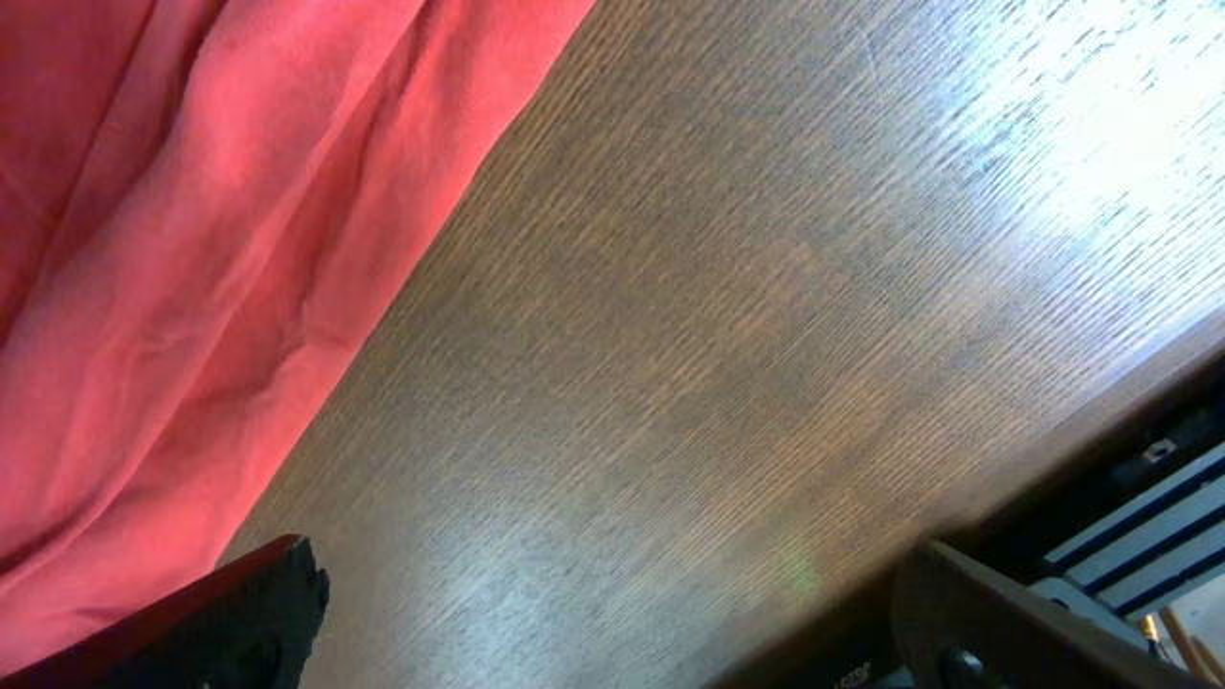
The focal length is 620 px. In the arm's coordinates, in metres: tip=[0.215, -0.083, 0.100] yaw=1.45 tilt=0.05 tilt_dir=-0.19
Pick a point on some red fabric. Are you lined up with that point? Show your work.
Red fabric: at (249, 136)
Going straight down, the gripper lands at: (610, 289)
Gap right in the image ≈ -0.090 m
Gap up in the image ≈ 0.048 m
Image right, in the arm's axes = (cos(yaw), sin(yaw)) = (cos(1.45), sin(1.45)) = (0.121, 0.993)
Image up, in the arm's axes = (-sin(yaw), cos(yaw)) = (-0.993, 0.121)
Move = gap right * image right + gap up * image up = -0.090 * (0.121, 0.993) + 0.048 * (-0.993, 0.121) = (-0.059, -0.084) m
New position = tip + move = (0.215, -0.083) + (-0.059, -0.084) = (0.156, -0.167) m
Distance to move = sqrt((-0.059)^2 + (-0.084)^2) = 0.103 m
Lined up (within 0.02 m)? 0.103 >= 0.02, so no
